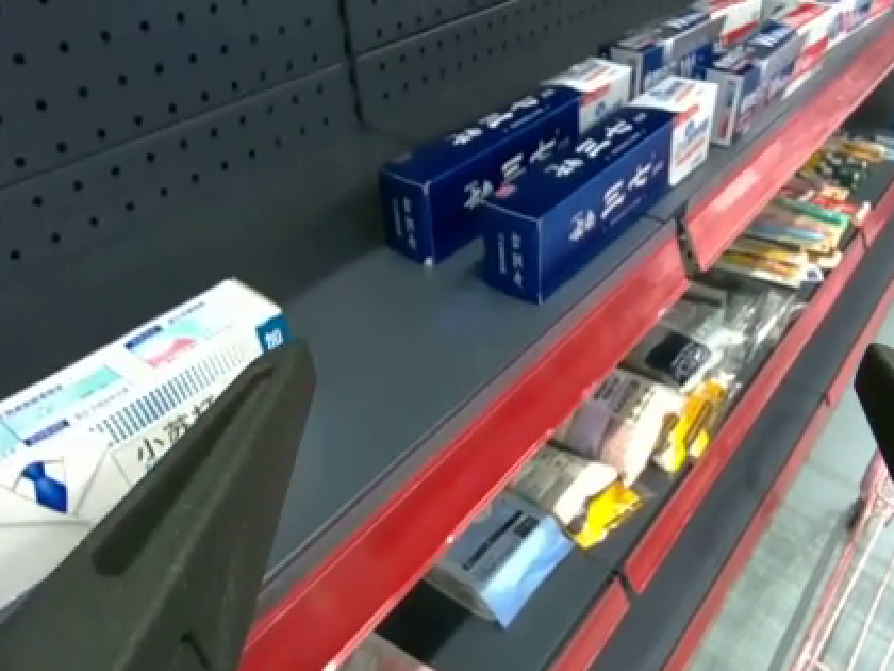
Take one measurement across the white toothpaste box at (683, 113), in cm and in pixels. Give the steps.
Physical size ≈ 6.2 cm
Opposite edges: (666, 78), (704, 157)
Size in pixels = sqrt((704 - 666)^2 + (157 - 78)^2) = 88 px
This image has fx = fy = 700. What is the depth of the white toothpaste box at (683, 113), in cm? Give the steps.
Depth = focal length * physical size / size in pixels = 700 * 6.2 / 88 = 49.3 cm
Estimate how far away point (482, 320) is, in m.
0.383
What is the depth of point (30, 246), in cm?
43.6
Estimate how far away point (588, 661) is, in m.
0.725
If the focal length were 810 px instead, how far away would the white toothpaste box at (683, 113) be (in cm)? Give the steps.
Depth = focal length * physical size / size in pixels = 810 * 6.2 / 88 = 57.1 cm
